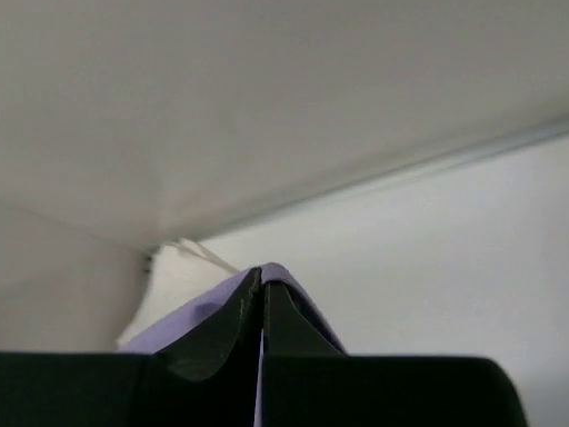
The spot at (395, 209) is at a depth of 0.67 m.
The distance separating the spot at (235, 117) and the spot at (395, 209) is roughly 0.28 m.
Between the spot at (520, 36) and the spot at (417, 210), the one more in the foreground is the spot at (520, 36).
